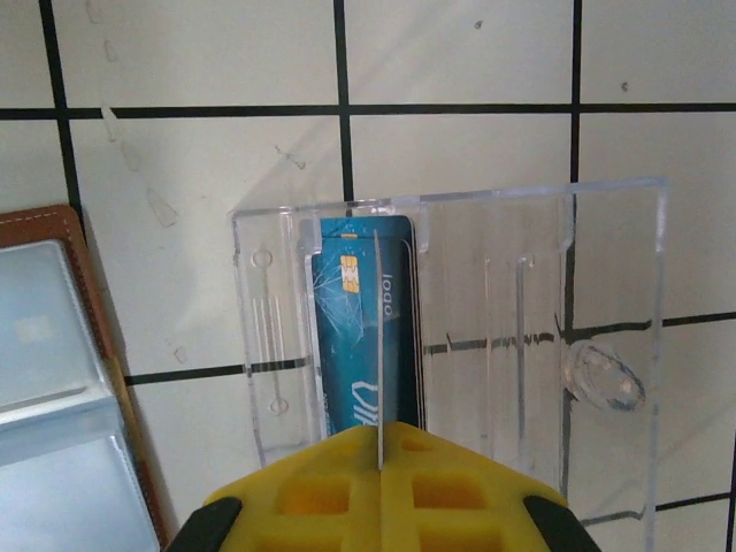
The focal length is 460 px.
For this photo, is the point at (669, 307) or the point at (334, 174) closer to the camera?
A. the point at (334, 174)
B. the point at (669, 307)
A
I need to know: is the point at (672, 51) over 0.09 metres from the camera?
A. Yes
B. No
A
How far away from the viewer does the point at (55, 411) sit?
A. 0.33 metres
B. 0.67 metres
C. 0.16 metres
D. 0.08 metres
C
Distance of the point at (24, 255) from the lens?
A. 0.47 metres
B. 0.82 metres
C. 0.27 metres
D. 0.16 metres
D
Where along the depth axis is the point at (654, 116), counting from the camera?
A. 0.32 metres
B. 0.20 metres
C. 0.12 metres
B
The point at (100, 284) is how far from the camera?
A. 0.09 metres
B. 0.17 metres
B
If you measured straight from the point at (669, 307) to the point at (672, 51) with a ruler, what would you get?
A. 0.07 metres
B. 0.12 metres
B
